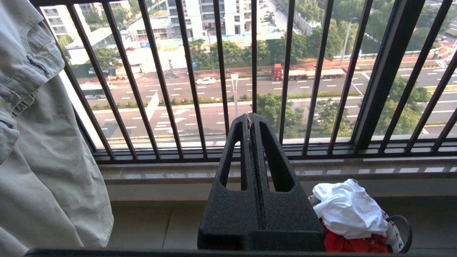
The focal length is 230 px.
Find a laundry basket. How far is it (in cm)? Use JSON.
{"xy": [400, 245], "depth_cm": 78.3}
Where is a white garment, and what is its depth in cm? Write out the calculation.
Pixel: (348, 210)
Opposite edges: (347, 180), (352, 238)
Apparent size = √((352 − 347)² + (238 − 180)²) = 58 px
Physical size ≈ 22.3 cm
Distance from the camera = focal length × physical size ÷ apparent size = 230 × 22.3 ÷ 58 = 88.4 cm
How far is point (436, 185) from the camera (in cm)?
115.5
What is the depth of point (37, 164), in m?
0.535
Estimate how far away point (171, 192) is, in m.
1.269
